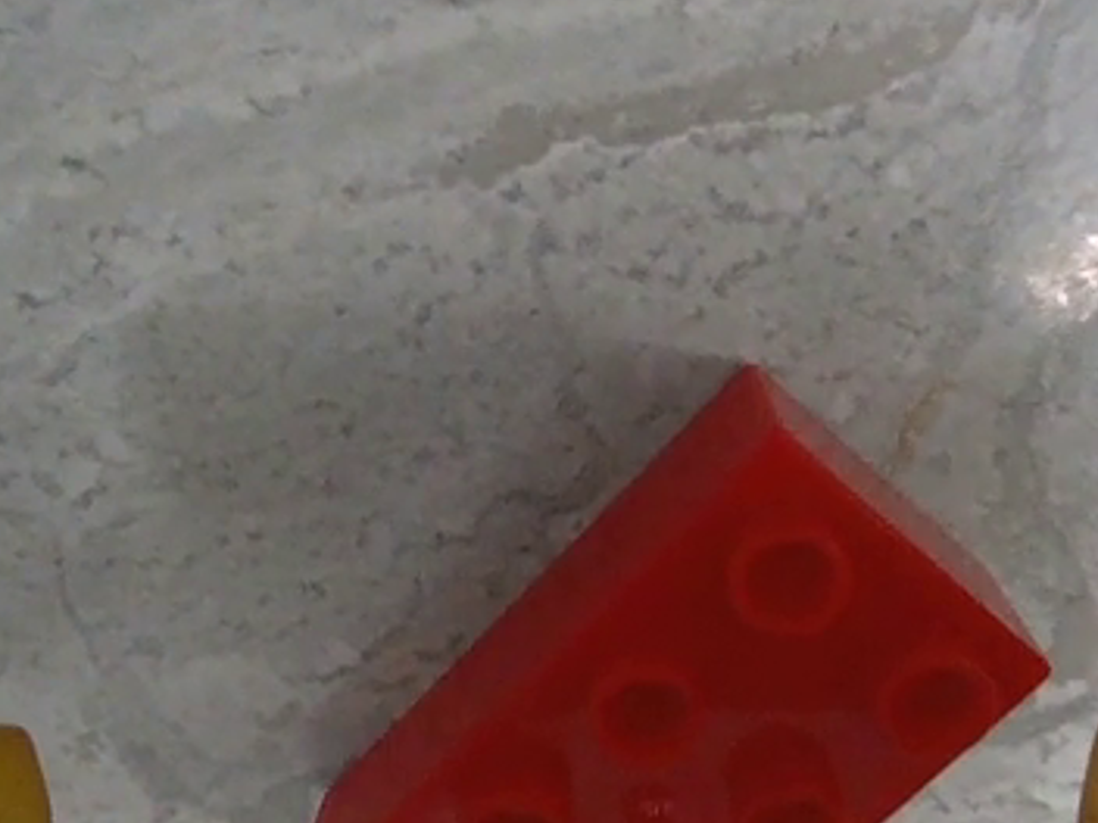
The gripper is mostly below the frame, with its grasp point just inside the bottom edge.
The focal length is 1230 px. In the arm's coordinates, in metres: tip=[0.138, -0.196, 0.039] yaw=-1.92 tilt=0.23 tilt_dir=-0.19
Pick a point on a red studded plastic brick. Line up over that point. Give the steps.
Red studded plastic brick: at (678, 737)
Spot straight below the gripper: (560, 727)
Error right in the image ~ 0.009 m
Error up in the image ~ 0.000 m
Image right, in the arm's axes = (cos(yaw), sin(yaw)) = (cos(-1.92), sin(-1.92)) = (-0.342, -0.940)
Image up, in the arm's axes = (-sin(yaw), cos(yaw)) = (0.940, -0.342)
Move = error right * image right + error up * image up = 0.009 * (-0.342, -0.940) + 0.000 * (0.940, -0.342) = (-0.003, -0.008) m
Goal = tip + move = (0.138, -0.196) + (-0.003, -0.008) = (0.135, -0.204) m
Length of the move = sqrt((-0.003)**2 + (-0.008)**2) = 0.009 m
Lined up to begin with (within 0.02 m)? 0.009 < 0.02, so yes
